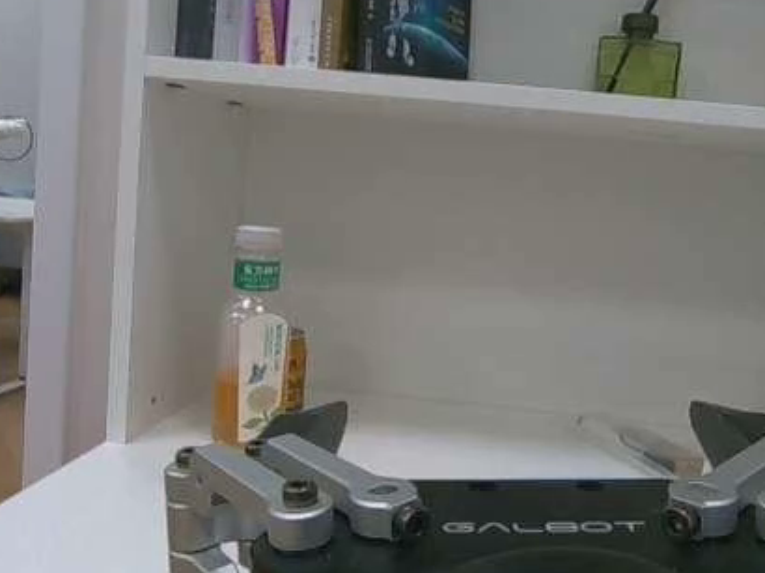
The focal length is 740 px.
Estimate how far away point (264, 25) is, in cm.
67.3
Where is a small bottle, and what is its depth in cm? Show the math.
Location: (635, 64)
Opposite edges: (599, 52), (680, 57)
Size in pixels = sqrt((680 - 599)**2 + (57 - 52)**2) = 81 px
Physical size ~ 8.4 cm
Depth = focal length * physical size / size in pixels = 740 * 8.4 / 81 = 76.7 cm
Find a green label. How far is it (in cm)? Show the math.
Location: (252, 275)
Opposite edges: (234, 275), (280, 275)
Size in pixels = 280 - 234 = 46 px
Physical size ~ 4.0 cm
Depth = focal length * physical size / size in pixels = 740 * 4.0 / 46 = 64.3 cm
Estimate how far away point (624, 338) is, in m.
0.848
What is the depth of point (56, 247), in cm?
88.0
